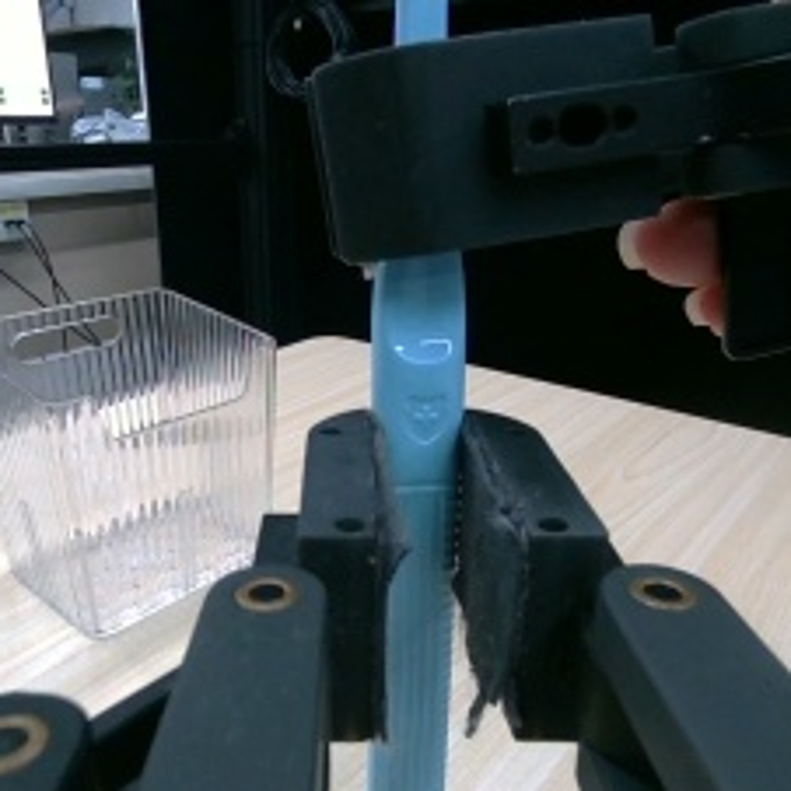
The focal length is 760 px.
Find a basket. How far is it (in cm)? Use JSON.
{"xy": [117, 386], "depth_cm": 37.0}
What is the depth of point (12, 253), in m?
1.482
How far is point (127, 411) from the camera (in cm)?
37.5
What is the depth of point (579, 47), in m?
0.078
